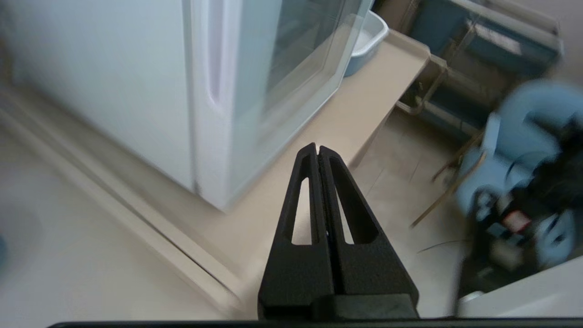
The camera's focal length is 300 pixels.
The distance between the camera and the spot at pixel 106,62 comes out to 0.31 m.
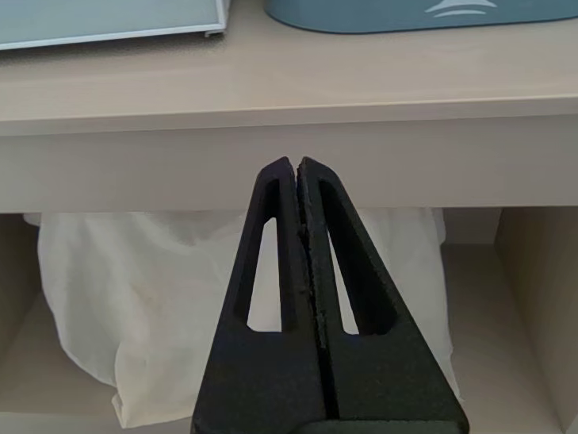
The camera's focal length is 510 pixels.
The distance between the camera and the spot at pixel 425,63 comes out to 0.41 m.
